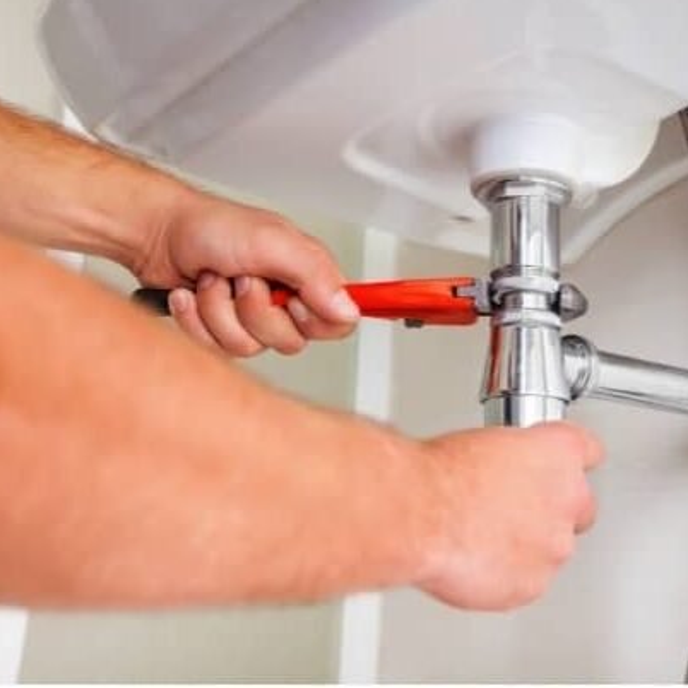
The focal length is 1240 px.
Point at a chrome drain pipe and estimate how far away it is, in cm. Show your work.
Location: (524, 303)
Edge pixels: (524, 178), (524, 425)
Span in the image = 425 - 178 = 247 px
Physical span: about 15.0 cm
Depth = focal length * physical span / span in the image = 1240 * 15.0 / 247 = 75.3 cm
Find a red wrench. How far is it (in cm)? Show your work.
Location: (385, 300)
Edge pixels: (132, 296), (485, 303)
Span in the image = sqrt((485 - 132)^2 + (303 - 296)^2) = 353 px
Physical span: about 21.8 cm
Depth = focal length * physical span / span in the image = 1240 * 21.8 / 353 = 76.6 cm
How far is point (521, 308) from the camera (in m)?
0.753
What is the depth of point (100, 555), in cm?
45.7
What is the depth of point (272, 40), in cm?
68.8
